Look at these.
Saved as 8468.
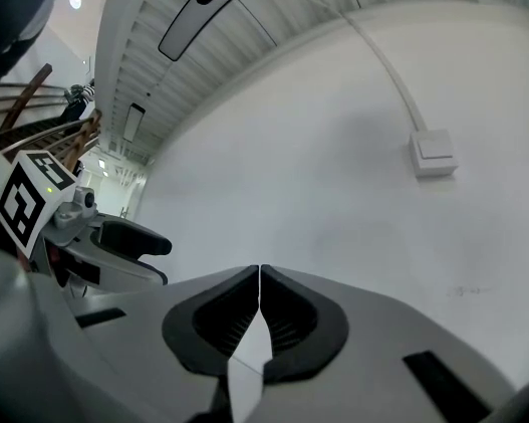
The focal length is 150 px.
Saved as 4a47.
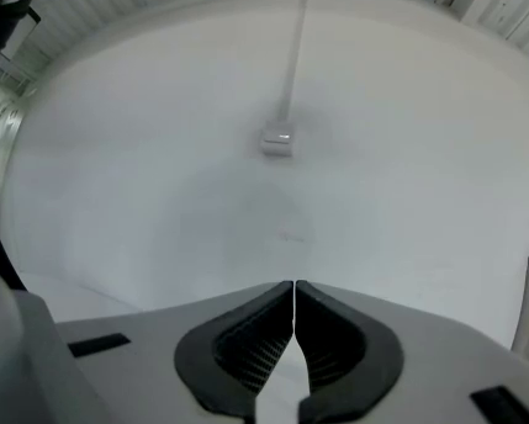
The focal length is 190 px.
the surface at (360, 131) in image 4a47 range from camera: 48.1 centimeters.
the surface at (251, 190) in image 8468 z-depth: 53.5 centimeters.
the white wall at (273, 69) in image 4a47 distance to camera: 55.9 centimeters.
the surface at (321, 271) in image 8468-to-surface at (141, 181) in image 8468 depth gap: 230.5 centimeters.
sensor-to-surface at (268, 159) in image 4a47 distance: 52.6 centimeters.
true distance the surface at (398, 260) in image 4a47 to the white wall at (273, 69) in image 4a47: 74.2 centimeters.
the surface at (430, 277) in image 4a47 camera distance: 40.5 centimeters.
